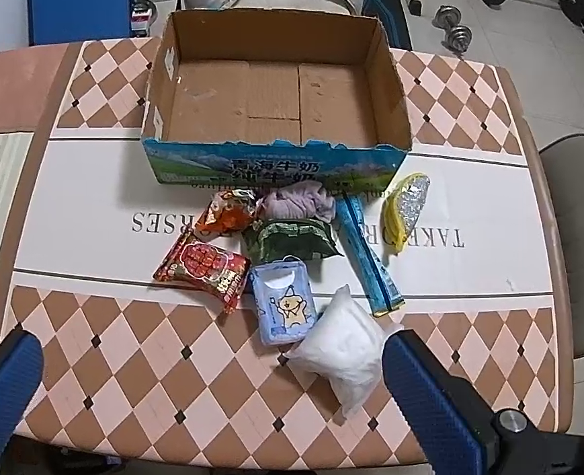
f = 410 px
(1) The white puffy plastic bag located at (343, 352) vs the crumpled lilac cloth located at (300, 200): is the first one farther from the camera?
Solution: no
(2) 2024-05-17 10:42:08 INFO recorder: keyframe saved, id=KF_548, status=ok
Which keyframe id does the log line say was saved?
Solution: The log line says keyframe KF_548 was saved.
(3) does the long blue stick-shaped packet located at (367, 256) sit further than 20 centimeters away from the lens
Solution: yes
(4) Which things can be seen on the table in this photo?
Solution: Open cardboard box, several colourful wrapped packets, a blue case with a cartoon star, a white puffy bag
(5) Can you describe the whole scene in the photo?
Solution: An open, empty cardboard box sits at the far side of a table covered with a brown and pink diamond pattern and a white band. In front of it lies a group of small packets in red, green, purple, blue and yellow, along with a blue item showing a cartoon star and a white puffy bag. Dark gripper parts show at the lower left and lower right.
